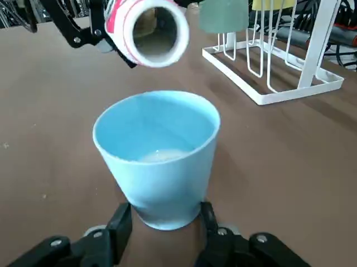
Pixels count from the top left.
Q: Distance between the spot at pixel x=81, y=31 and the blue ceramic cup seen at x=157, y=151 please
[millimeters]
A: 132
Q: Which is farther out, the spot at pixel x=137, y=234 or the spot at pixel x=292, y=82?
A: spot at pixel x=292, y=82
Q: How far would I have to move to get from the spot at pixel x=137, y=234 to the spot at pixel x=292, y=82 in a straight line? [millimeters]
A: 311
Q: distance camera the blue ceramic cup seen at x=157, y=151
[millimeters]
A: 173
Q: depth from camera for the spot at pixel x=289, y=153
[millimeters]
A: 214
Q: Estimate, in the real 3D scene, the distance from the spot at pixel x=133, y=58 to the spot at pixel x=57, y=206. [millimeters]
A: 145
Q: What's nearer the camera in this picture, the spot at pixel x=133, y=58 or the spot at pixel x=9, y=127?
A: spot at pixel x=133, y=58
